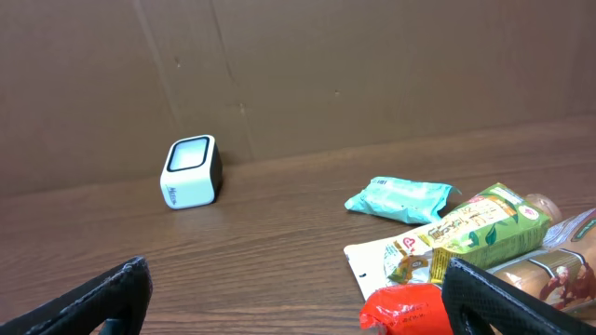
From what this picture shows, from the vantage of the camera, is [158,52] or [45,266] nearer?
[45,266]

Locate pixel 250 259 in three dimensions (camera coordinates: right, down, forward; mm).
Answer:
(-56, 117, 379)

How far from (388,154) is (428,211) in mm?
218

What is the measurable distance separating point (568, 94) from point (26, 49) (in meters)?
1.037

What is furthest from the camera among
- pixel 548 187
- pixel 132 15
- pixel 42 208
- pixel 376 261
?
pixel 42 208

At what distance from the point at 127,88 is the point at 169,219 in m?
0.304

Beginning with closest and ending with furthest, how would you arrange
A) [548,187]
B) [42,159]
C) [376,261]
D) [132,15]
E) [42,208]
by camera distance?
[376,261], [548,187], [132,15], [42,208], [42,159]

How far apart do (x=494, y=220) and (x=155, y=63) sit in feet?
1.990

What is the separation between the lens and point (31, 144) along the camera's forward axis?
0.705m

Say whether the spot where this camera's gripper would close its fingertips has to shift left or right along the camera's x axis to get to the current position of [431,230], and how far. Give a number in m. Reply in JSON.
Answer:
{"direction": "right", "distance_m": 0.116}

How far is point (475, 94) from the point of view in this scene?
1.808 feet

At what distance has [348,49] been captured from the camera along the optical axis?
540 mm

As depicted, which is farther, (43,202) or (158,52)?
(43,202)

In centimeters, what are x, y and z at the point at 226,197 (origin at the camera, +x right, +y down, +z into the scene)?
(-12.1, 5.6, 53.4)

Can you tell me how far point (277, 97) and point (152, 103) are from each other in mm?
264

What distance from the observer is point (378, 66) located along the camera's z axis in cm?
54.8

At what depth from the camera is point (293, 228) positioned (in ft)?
1.375

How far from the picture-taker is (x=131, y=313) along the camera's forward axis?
8.7 centimetres

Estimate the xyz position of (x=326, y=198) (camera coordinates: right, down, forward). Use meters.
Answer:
(0.048, 0.050, 0.469)

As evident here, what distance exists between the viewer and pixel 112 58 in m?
0.593

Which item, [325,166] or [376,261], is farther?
[325,166]

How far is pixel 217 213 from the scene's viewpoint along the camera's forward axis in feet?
1.621

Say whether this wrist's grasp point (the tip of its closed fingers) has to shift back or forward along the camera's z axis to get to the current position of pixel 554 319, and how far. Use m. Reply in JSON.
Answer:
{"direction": "back", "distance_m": 0.035}

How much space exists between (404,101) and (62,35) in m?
0.674

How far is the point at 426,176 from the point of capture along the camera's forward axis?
0.470m

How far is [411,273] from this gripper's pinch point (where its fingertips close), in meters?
0.197

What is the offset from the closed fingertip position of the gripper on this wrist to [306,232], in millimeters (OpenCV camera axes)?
(16, 54, 310)
